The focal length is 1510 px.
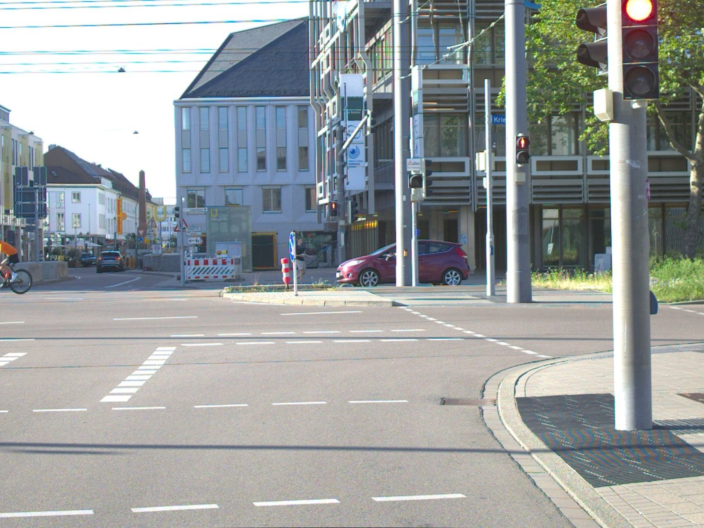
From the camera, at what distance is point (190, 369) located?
56.2ft

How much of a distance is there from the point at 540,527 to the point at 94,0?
1087 inches

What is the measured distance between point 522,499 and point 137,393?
21.0ft

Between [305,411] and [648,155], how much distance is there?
5570 centimetres

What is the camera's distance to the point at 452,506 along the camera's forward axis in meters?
8.47

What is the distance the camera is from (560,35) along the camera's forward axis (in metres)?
58.2

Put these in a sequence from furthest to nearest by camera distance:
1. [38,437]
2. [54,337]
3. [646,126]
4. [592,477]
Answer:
1. [646,126]
2. [54,337]
3. [38,437]
4. [592,477]

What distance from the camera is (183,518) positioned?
26.6 ft

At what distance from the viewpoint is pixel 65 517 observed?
8.10 metres

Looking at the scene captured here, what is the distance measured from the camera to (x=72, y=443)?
10.9 meters

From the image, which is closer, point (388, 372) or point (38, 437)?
point (38, 437)

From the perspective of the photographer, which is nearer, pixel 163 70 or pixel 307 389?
pixel 307 389

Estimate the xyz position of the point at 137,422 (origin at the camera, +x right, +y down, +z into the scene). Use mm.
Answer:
(-1733, 1272, 12178)

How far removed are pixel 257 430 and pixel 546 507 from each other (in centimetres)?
366

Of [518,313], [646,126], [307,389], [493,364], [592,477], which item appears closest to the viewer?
[592,477]

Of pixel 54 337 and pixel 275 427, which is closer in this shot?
pixel 275 427

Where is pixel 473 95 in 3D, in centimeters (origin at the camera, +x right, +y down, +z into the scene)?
(534, -737, 6641)

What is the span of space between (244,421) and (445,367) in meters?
5.24

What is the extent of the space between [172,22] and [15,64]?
3.92 m

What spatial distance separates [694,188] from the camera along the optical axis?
223 ft

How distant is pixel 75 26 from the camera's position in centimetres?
3653

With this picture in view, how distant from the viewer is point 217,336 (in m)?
22.1

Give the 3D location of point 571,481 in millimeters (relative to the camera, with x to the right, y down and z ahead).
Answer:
(1359, 1338, 9355)
